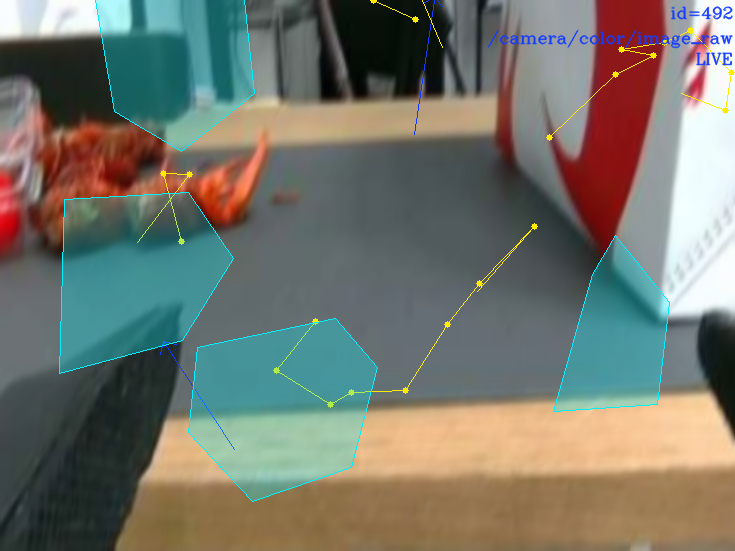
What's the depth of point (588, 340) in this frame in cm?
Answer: 24.6 centimeters.
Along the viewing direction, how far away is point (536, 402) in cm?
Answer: I'd say 21.4 centimeters.
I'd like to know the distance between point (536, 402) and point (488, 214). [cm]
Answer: Roughly 18.3 centimeters in a straight line.
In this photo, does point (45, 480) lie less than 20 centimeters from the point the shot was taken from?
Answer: yes
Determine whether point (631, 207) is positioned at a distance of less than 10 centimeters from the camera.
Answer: no
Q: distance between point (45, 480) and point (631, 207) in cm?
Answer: Straight line: 24.8 centimeters.
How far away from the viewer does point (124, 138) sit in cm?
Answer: Roughly 49.1 centimeters from the viewpoint.
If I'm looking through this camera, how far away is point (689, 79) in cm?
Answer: Looks like 22.6 centimeters.
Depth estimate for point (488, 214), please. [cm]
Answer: Maybe 38.6 centimeters.
